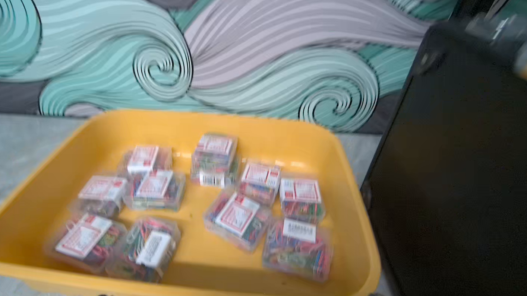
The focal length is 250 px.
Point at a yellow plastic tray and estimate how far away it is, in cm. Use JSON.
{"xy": [216, 280], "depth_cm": 26.9}
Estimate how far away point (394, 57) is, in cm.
45.3
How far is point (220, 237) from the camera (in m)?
0.306
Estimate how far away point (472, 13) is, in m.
0.396
